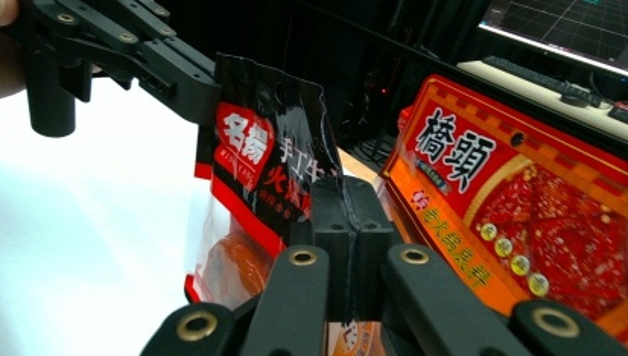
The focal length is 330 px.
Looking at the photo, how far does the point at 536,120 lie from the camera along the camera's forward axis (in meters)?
0.160

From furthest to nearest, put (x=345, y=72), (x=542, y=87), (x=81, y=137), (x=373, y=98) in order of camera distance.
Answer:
(x=373, y=98) > (x=345, y=72) > (x=542, y=87) > (x=81, y=137)

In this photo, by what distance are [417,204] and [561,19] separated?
1.573m

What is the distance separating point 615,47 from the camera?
4.043 ft

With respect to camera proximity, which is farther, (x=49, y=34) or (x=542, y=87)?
(x=542, y=87)

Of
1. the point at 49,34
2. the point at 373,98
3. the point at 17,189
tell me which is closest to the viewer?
the point at 49,34

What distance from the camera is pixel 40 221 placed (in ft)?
1.047

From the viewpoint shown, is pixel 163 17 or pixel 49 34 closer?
pixel 49 34

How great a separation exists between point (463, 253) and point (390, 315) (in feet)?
0.391

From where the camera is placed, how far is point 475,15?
157.7 centimetres

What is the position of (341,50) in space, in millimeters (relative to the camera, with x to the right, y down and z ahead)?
(140, -652, 1698)

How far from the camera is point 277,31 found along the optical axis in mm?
1600

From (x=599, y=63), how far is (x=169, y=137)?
5.116 ft

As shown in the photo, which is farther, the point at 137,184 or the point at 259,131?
the point at 137,184

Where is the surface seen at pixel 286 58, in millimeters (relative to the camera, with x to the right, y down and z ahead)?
(-139, -606, 1676)

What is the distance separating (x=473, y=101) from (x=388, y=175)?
0.281 feet

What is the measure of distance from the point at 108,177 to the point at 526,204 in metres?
0.420

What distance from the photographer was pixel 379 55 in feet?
6.629

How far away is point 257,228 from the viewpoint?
0.457ft

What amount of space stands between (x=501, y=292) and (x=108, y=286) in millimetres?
300

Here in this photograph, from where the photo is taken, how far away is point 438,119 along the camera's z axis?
0.226 m

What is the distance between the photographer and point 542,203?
0.472 ft

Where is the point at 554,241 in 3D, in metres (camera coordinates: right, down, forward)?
(0.098, 0.026, 0.135)
